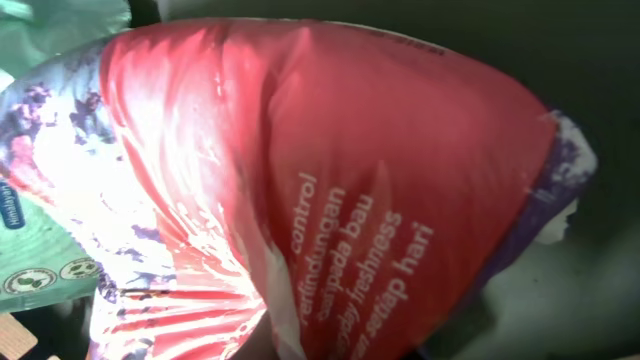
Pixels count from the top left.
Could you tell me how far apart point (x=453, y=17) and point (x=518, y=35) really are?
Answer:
0.8 inches
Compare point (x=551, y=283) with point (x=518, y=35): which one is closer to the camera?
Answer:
point (x=518, y=35)
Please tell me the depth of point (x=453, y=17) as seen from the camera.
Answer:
3.9 inches
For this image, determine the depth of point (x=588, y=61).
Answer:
3.6 inches
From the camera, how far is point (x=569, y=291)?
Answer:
4.5 inches
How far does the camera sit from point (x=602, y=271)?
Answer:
4.3 inches
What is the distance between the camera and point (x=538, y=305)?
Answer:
4.7 inches
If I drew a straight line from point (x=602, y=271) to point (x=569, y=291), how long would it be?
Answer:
0.5 inches
